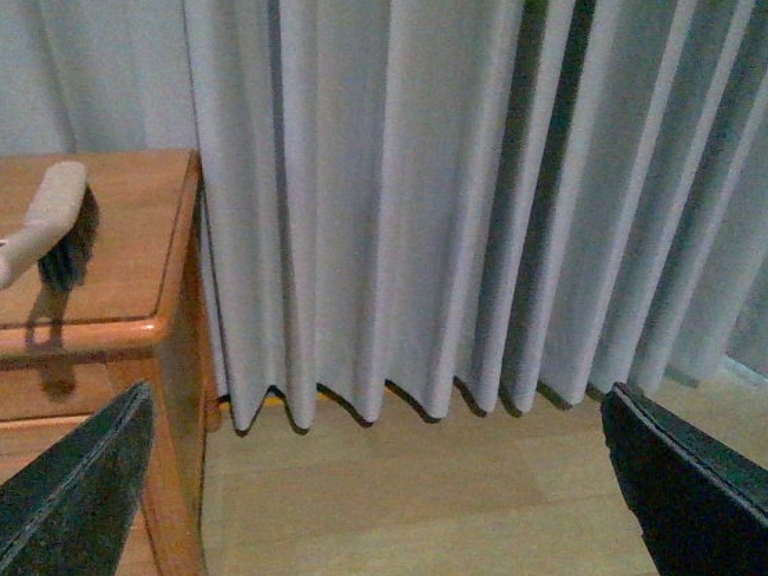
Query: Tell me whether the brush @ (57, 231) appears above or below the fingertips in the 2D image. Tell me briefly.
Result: In the 2D image, the brush @ (57, 231) is above the fingertips.
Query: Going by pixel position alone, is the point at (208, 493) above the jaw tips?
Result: No.
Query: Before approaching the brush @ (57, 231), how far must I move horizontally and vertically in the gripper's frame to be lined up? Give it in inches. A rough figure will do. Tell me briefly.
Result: Move the gripper 8 in left and 4 in down.
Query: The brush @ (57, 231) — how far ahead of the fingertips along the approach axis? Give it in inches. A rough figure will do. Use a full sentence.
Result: The approach depth from the fingertips to the brush @ (57, 231) is about 11 in.
